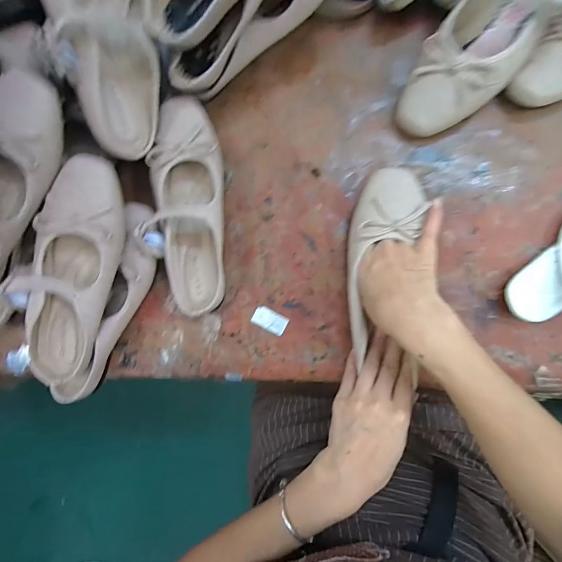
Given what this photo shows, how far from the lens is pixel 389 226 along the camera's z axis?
33.9cm

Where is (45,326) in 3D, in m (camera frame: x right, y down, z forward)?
(-0.264, 0.051, 0.375)

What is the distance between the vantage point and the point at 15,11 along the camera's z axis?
11.88 inches

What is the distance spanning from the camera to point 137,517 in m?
1.555

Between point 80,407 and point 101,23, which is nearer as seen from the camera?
point 101,23

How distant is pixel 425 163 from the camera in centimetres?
37.3

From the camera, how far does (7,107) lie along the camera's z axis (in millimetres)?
291

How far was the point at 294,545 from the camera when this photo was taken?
12.03 inches

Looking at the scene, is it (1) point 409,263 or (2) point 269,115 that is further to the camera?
(2) point 269,115

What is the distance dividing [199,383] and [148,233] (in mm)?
1647

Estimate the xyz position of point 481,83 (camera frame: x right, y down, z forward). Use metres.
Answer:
(0.193, -0.190, 0.323)

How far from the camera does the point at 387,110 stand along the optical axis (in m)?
0.379

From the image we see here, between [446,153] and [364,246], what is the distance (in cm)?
14.6

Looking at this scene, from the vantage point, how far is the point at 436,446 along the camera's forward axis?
406 mm

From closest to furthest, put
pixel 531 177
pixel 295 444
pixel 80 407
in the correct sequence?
pixel 531 177 → pixel 295 444 → pixel 80 407

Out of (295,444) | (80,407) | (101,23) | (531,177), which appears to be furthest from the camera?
(80,407)

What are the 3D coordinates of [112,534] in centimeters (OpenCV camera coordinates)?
(-76.4, 114.6, 151.2)

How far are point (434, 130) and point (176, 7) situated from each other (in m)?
0.283

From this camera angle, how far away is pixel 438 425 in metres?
0.409

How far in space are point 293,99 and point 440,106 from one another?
160mm

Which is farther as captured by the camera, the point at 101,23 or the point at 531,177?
the point at 531,177

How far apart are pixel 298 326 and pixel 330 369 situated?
63 millimetres

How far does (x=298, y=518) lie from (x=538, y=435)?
214 millimetres
